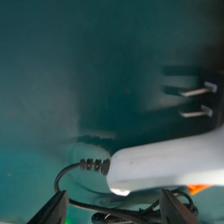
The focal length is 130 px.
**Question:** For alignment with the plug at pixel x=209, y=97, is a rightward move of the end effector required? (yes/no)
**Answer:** yes

